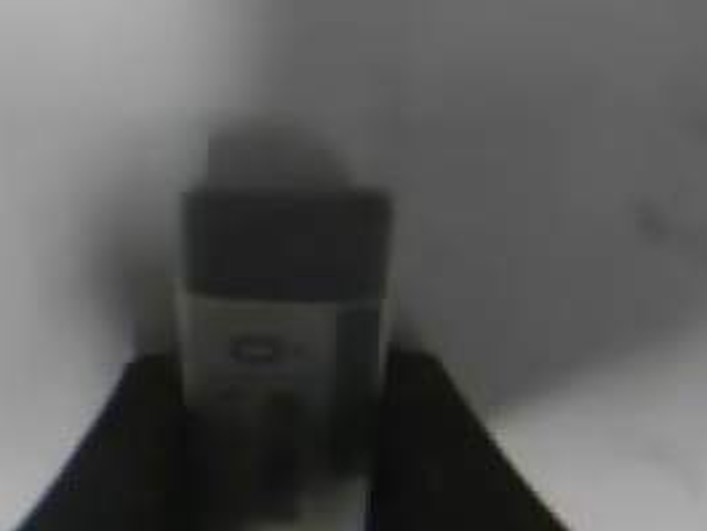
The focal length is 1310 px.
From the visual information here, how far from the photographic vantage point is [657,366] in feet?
0.419

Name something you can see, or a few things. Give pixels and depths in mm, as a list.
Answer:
- gripped eraser (284, 398): 112 mm

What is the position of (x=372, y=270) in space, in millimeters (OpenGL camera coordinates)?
(2, 0, -109)

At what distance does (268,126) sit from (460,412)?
2.8 cm

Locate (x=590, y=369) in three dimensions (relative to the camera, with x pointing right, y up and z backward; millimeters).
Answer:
(23, -10, -128)

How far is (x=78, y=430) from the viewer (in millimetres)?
130

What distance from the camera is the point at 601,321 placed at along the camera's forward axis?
0.403ft

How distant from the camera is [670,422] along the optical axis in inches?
5.26

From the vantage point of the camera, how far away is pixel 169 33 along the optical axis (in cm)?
9.8

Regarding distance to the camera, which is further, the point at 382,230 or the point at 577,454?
the point at 577,454

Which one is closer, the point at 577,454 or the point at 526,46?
the point at 526,46

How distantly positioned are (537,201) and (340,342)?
21 millimetres

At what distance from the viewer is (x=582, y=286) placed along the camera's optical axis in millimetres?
120

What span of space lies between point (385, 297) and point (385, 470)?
1.4cm

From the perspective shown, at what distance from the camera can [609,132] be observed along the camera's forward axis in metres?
0.107

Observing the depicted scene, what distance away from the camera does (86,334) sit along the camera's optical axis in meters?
0.121

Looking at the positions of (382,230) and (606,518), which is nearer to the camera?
(382,230)

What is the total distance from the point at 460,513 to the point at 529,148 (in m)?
0.032
